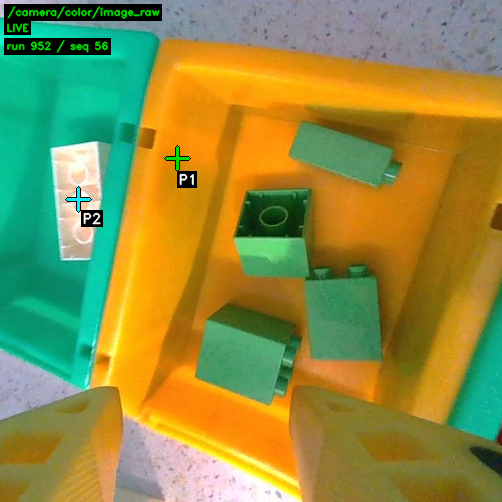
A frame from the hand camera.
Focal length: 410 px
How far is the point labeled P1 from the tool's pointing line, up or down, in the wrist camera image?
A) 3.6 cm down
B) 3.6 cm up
B

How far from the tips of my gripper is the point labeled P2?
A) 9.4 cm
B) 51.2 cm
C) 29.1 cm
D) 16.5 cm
D

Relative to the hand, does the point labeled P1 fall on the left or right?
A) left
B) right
A

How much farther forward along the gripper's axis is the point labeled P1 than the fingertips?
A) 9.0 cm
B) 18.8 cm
A

